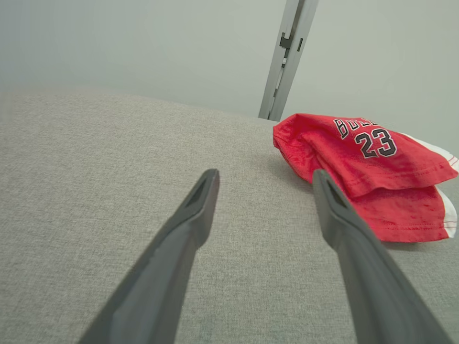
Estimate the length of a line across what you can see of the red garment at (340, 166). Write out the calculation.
True size ≈ 20.7 cm
Edge pixels: (273, 141), (454, 210)
Size in pixels = √((454 − 273)² + (210 − 141)²) = 194 px
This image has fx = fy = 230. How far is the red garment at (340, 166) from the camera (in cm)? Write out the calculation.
Depth = focal length × true size / size in pixels = 230 × 20.7 / 194 = 24.5 cm
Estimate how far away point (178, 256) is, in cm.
6.7
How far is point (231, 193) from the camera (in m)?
0.25
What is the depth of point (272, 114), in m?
0.77
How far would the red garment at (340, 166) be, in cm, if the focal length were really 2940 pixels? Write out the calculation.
Depth = focal length × true size / size in pixels = 2940 × 20.7 / 194 = 313.7 cm
